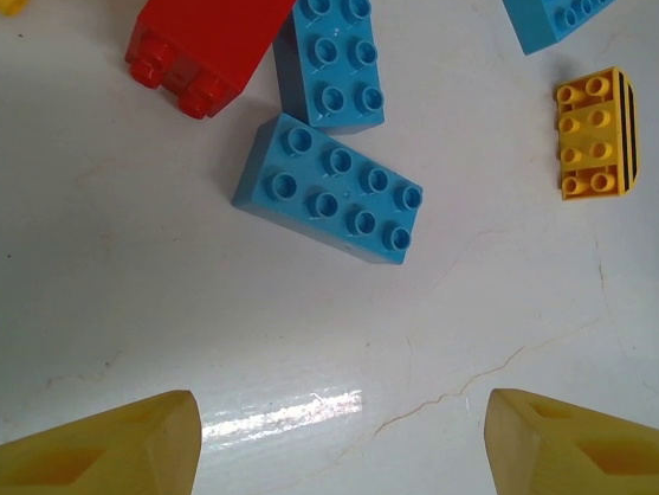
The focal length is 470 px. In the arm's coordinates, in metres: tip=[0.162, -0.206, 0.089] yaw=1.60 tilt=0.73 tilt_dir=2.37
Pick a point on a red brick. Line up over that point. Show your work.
Red brick: at (210, 29)
Going straight down, the gripper lands at: (221, 351)
Error right in the picture ≈ -0.014 m
Error up in the picture ≈ 0.094 m
Picture right, in the arm's axes = (cos(yaw), sin(yaw)) = (cos(1.60), sin(1.60)) = (-0.029, 1.000)
Picture up, in the arm's axes = (-sin(yaw), cos(yaw)) = (-1.000, -0.029)
Move = error right × picture right + error up × picture up = -0.014 × (-0.029, 1.000) + 0.094 × (-1.000, -0.029) = (-0.094, -0.017) m
Target = tip + move = (0.162, -0.206) + (-0.094, -0.017) = (0.068, -0.223) m
Distance to move = √((-0.094)² + (-0.017)²) = 0.096 m
Lined up before the move (within 0.02 m)? 0.096 ≥ 0.02, so no
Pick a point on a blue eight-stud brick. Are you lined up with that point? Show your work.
Blue eight-stud brick: at (328, 188)
Going straight down, the gripper lands at: (221, 351)
Error right in the picture ≈ 0.030 m
Error up in the picture ≈ 0.055 m
Picture right, in the arm's axes = (cos(yaw), sin(yaw)) = (cos(1.60), sin(1.60)) = (-0.029, 1.000)
Picture up, in the arm's axes = (-sin(yaw), cos(yaw)) = (-1.000, -0.029)
Move = error right × picture right + error up × picture up = 0.030 × (-0.029, 1.000) + 0.055 × (-1.000, -0.029) = (-0.056, 0.028) m
Target = tip + move = (0.162, -0.206) + (-0.056, 0.028) = (0.106, -0.178) m
Distance to move = √((-0.056)² + 0.028²) = 0.063 m
Lined up (within 0.02 m)? 0.063 ≥ 0.02, so no
